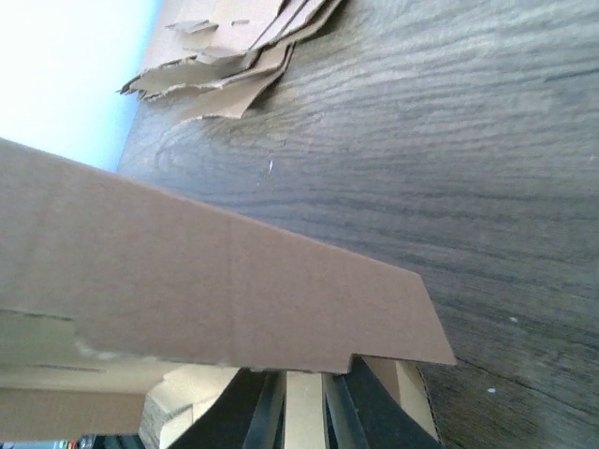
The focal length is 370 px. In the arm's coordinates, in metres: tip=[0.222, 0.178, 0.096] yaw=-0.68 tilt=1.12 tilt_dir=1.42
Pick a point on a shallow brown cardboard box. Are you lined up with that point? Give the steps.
Shallow brown cardboard box: pixel (132, 273)
Going straight down, the gripper lands at: (454, 372)
Gap right in the image: about 0.011 m (measured parallel to the ground, though from here the point appears left of the landing spot)
Gap up in the image: about 0.009 m
Image right, in the arm's axes = (cos(yaw), sin(yaw)) = (cos(-0.68), sin(-0.68)) = (0.778, -0.629)
Image up, in the arm's axes = (-sin(yaw), cos(yaw)) = (0.629, 0.778)
Move = gap right * image right + gap up * image up = 0.011 * (0.778, -0.629) + 0.009 * (0.629, 0.778) = (0.014, 0.000) m
Goal = tip + move = (0.222, 0.178) + (0.014, 0.000) = (0.236, 0.178) m
Distance to move = sqrt(0.014^2 + 0.000^2) = 0.014 m
Lined up (within 0.02 m)? 0.014 < 0.02, so yes
